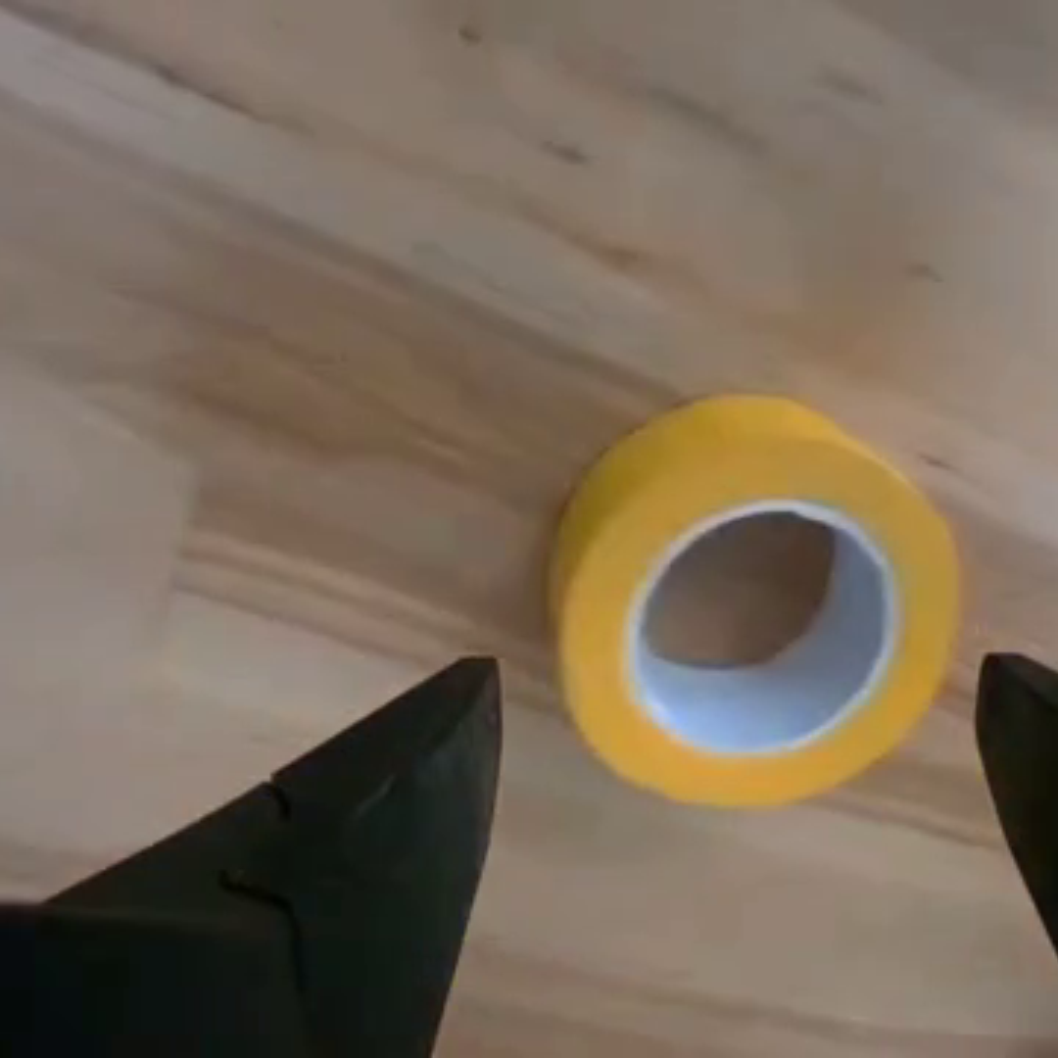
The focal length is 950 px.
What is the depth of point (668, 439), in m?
0.141
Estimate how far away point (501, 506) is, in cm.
15.2
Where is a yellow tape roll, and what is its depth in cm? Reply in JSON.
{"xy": [727, 736], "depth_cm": 14.8}
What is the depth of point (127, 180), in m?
0.126
